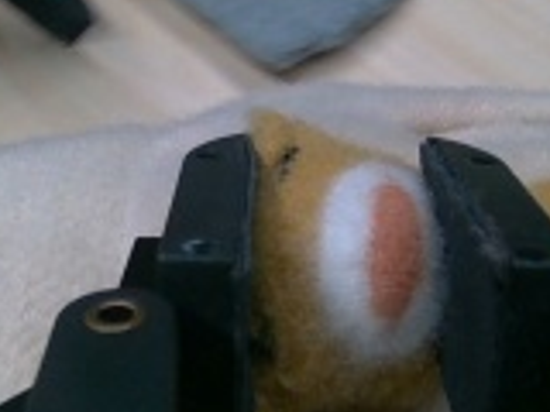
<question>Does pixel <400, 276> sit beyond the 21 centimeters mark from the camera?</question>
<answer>no</answer>
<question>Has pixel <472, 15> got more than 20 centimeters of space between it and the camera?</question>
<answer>yes</answer>
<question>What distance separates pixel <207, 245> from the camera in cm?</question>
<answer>The z-distance from the camera to pixel <207, 245> is 7.7 centimeters.</answer>
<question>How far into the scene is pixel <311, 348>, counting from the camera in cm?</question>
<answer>The camera depth at pixel <311, 348> is 9.4 centimeters.</answer>
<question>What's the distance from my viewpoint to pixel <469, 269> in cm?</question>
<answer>The estimated depth of pixel <469, 269> from the camera is 8.6 centimeters.</answer>
